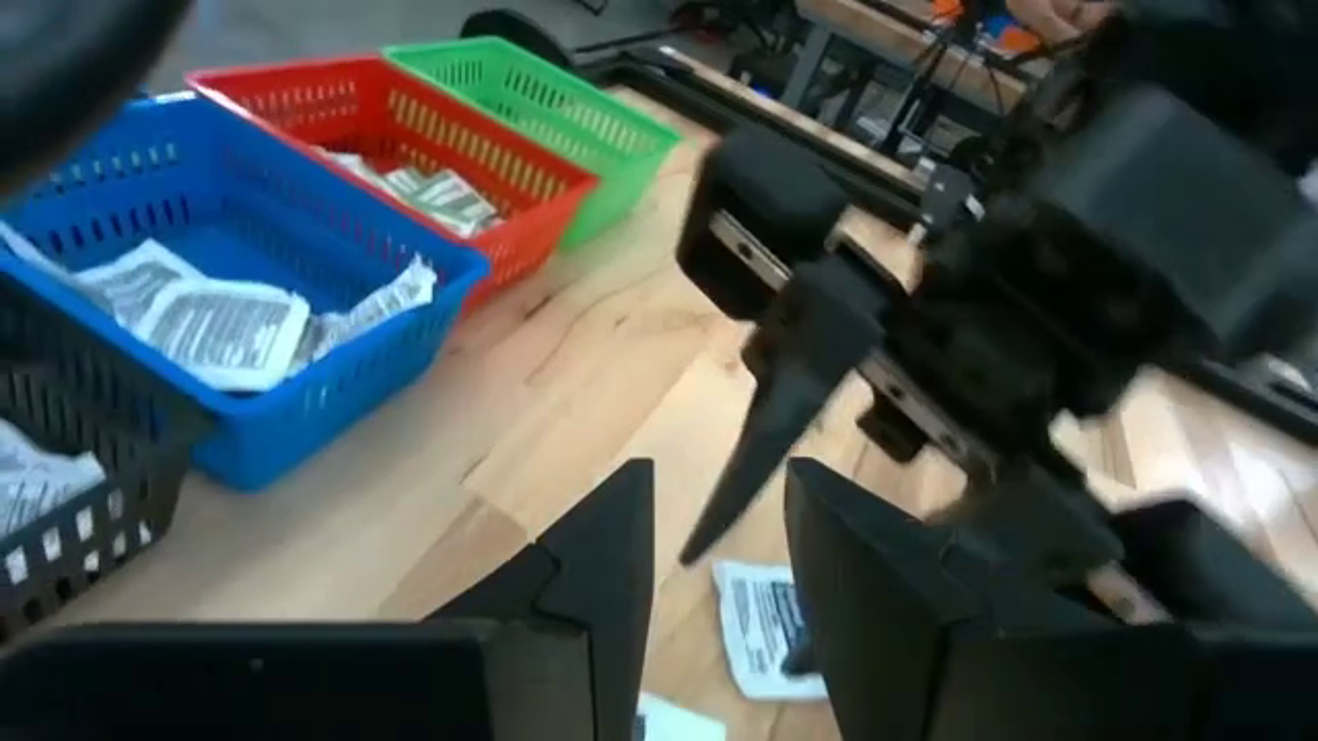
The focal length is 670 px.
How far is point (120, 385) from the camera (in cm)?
18.2
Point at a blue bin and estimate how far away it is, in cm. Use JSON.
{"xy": [186, 178], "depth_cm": 28.0}
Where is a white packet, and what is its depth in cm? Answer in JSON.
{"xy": [762, 618], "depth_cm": 24.7}
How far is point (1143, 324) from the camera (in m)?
0.14
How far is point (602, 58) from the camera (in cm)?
61.0
